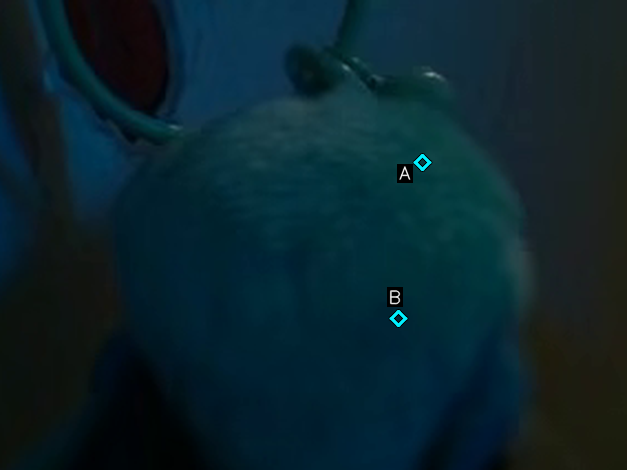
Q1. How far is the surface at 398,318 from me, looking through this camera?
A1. The range from the camera to the surface at 398,318 is 7 centimeters.

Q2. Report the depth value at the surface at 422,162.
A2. The camera sees the surface at 422,162 at a depth of 8 centimeters.

